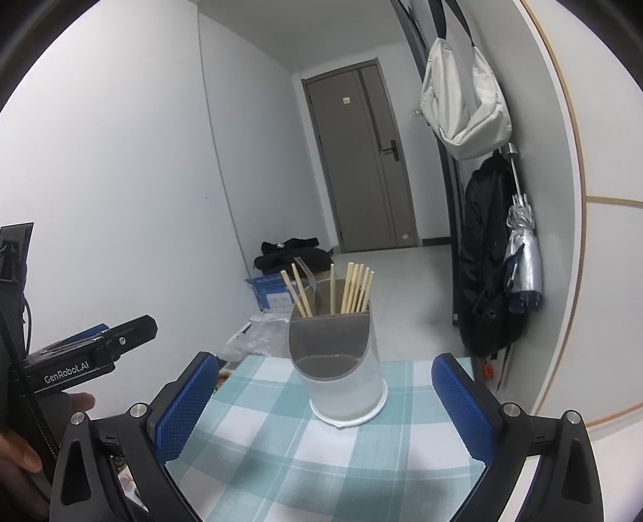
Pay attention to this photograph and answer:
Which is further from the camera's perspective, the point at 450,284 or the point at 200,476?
the point at 450,284

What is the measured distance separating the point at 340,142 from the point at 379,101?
0.606 meters

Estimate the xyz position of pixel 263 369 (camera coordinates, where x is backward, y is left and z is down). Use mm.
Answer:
(-469, 117, 214)

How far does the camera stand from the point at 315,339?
33.0 centimetres

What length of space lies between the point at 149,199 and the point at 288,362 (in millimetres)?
976

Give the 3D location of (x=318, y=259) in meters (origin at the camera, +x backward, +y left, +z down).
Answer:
(-1.625, 0.020, -0.012)

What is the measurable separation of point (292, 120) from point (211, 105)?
45.03 inches

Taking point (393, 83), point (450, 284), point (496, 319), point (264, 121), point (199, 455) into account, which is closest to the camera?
point (199, 455)

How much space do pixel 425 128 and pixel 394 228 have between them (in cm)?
109.7

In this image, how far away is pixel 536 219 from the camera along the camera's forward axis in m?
0.370

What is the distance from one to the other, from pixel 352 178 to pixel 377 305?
152.3 cm

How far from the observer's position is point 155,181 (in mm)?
971

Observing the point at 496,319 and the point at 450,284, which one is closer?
the point at 496,319

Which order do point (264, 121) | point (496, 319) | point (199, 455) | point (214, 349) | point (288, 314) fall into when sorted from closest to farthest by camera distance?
point (199, 455)
point (496, 319)
point (214, 349)
point (288, 314)
point (264, 121)

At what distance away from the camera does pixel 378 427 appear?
0.950 feet

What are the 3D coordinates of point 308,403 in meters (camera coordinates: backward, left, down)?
(-0.363, 0.022, 0.226)

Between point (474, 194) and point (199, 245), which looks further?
point (199, 245)

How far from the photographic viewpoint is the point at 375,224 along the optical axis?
8.618 ft

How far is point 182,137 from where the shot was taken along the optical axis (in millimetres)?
1100

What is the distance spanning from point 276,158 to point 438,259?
1577mm

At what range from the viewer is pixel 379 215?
101.50 inches

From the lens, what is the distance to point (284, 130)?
2.114 meters

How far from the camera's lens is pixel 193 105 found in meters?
1.157
